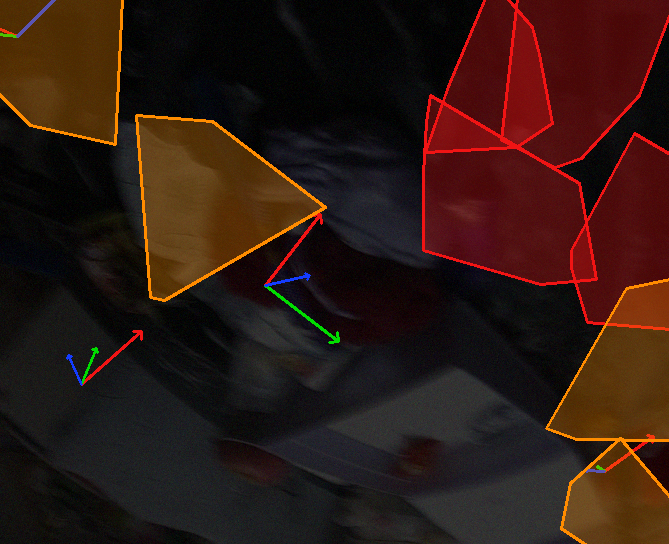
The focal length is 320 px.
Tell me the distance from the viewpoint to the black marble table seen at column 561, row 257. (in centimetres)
15.4
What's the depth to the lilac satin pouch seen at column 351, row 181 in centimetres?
9.2
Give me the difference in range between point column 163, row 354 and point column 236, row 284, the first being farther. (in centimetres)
17.7
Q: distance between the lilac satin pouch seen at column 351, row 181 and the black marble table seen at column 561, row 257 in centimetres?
14.7
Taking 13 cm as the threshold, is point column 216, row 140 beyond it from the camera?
No.
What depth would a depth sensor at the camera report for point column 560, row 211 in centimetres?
13.7
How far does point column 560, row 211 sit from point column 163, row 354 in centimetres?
36.9
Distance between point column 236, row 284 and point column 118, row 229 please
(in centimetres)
9.2
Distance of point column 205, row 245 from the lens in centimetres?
13.6
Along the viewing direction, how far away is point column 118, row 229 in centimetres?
14.5
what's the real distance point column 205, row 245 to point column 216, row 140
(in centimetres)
6.7
